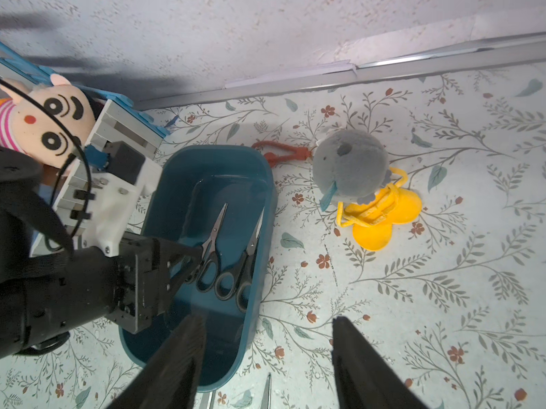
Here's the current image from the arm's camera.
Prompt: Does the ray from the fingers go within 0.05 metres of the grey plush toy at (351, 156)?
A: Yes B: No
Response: B

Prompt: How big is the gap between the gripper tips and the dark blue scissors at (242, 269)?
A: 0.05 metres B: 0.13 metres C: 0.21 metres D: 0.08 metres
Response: C

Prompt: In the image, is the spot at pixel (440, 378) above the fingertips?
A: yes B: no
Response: B

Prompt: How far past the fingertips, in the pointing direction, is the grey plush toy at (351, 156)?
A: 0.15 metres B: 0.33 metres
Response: A

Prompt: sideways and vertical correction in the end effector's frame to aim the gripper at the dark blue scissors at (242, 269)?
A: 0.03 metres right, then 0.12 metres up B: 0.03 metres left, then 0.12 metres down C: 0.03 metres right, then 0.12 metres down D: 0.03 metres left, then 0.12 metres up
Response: B

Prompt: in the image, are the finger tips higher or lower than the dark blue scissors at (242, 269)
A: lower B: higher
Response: A

